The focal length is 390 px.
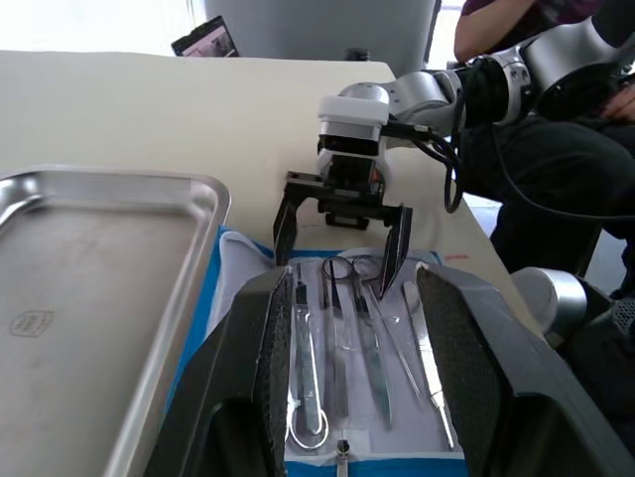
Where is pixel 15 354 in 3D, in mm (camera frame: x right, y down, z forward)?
(-189, 72, 237)

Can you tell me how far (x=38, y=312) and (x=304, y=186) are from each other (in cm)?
20.5

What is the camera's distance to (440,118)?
0.343m

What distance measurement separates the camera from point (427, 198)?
0.379 metres

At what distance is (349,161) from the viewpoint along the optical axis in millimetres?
295

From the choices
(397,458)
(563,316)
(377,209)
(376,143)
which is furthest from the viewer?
(563,316)

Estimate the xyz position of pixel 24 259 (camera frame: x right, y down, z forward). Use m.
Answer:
(-0.230, 0.017, 0.297)

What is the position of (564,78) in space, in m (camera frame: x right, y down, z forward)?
(0.205, -0.133, 0.321)

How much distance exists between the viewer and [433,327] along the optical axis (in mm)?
92

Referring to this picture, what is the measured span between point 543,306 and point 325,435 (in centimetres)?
34.4

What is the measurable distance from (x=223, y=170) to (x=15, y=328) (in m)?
0.215

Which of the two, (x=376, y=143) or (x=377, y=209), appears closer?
(x=376, y=143)

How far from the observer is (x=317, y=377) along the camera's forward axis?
0.226 meters

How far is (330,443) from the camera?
0.198 meters

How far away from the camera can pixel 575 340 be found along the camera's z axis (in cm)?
39.6

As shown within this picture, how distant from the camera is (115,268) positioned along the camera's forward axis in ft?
0.957

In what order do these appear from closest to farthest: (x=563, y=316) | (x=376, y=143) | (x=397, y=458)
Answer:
(x=397, y=458) < (x=376, y=143) < (x=563, y=316)

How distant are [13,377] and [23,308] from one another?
0.181 ft

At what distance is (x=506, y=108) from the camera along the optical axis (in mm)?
348

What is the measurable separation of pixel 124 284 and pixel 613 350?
42.0 cm

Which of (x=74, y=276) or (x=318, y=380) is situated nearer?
(x=318, y=380)

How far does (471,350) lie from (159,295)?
0.248 meters

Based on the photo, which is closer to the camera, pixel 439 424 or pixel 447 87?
pixel 439 424
